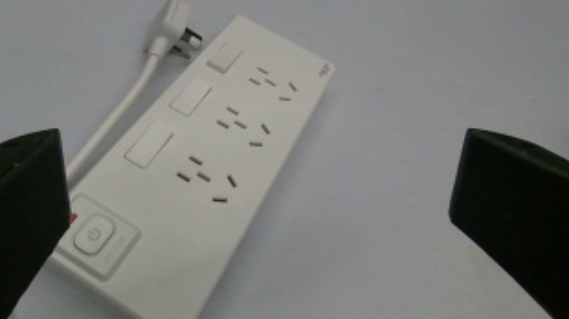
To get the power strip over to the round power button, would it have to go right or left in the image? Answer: left
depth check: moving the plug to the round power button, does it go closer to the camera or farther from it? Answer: closer
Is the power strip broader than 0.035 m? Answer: Yes
